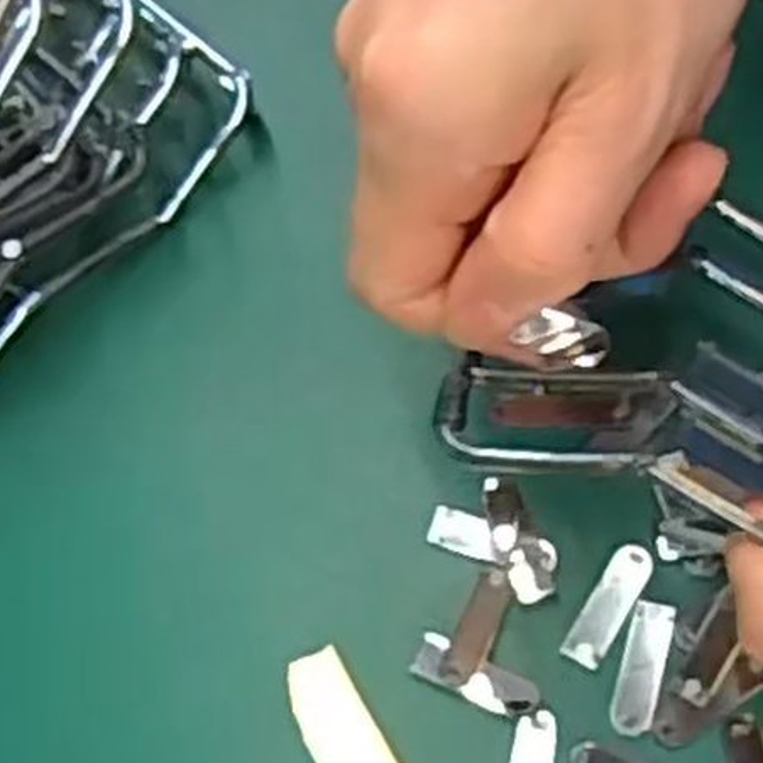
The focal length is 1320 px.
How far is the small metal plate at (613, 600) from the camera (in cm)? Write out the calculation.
Endpoints: (644, 547), (575, 663)
Actual size: about 2.8 cm
Size in pixels = sqrt((644 - 575)^2 + (663 - 547)^2) = 135 px
Distance = focal length * actual size / size in pixels = 1320 * 2.8 / 135 = 27.4 cm
